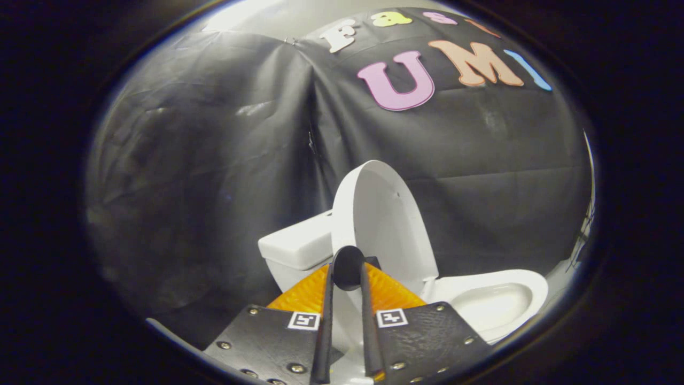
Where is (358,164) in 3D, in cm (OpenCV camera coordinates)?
(5.3, -17.2, 74.3)

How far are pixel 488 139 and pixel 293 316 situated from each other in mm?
722

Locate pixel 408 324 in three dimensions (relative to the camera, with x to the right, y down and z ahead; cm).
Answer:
(2.7, 6.4, 5.4)

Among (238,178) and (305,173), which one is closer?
(238,178)

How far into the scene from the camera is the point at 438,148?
0.57m

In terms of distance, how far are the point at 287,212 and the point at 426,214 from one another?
1.709 ft

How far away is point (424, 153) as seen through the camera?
0.61m

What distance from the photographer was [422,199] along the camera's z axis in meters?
0.65

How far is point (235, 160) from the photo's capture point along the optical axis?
1.522ft

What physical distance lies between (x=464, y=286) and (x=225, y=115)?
40.07 inches

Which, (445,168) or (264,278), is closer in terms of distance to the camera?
(264,278)

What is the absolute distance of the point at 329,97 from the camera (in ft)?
2.41

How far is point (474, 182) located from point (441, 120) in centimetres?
29.4

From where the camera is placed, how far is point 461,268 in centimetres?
57.2

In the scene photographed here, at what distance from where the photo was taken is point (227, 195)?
437 millimetres

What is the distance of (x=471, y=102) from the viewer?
0.43 m

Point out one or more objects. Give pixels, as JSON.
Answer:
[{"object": "tank", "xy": [299, 243]}]
